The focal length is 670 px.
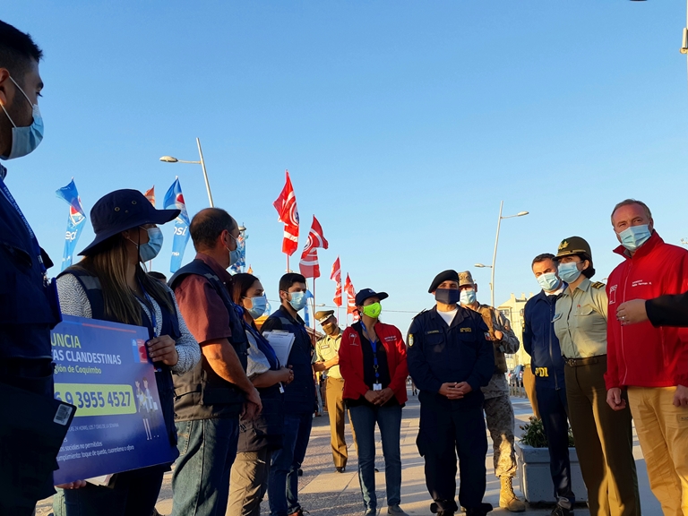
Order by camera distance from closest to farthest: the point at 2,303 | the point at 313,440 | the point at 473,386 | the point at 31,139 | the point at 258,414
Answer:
the point at 2,303 → the point at 31,139 → the point at 258,414 → the point at 473,386 → the point at 313,440

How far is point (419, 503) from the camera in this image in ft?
23.7

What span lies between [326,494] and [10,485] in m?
6.60

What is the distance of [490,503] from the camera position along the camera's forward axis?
6669mm

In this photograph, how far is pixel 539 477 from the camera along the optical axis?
266 inches

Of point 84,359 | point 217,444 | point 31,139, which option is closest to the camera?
point 31,139

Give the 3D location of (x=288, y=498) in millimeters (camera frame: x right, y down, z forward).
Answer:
(-537, 2312, 6470)

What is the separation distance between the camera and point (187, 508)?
11.3 feet

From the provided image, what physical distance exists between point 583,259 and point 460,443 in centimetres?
214

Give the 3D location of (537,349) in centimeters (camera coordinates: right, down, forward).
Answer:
(206, 98, 710)

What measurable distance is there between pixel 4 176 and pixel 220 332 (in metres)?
1.88

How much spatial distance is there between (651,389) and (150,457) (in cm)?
321

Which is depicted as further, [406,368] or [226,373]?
[406,368]

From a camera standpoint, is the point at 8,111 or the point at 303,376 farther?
the point at 303,376

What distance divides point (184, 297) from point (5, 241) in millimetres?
2185

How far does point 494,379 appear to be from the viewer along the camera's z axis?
7804 millimetres

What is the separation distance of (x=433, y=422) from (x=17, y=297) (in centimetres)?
545

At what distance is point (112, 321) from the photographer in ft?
9.77

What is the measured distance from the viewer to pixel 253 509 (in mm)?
4471

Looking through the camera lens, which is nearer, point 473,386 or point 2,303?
point 2,303

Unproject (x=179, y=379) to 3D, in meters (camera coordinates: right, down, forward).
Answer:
(-0.93, 0.69, 3.83)

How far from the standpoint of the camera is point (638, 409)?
444cm

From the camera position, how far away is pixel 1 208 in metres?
1.79
